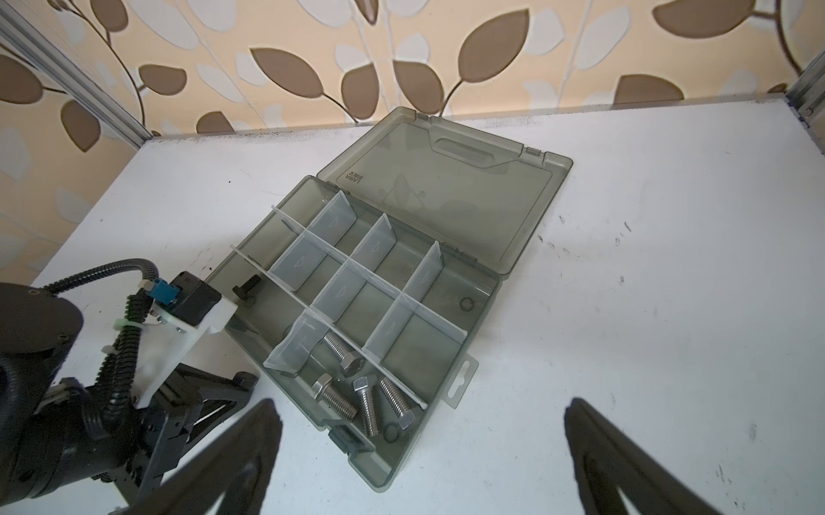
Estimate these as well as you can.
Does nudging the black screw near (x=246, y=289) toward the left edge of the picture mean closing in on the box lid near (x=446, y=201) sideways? No.
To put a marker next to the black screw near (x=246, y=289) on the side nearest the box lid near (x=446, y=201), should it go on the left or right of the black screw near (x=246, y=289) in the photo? Right.
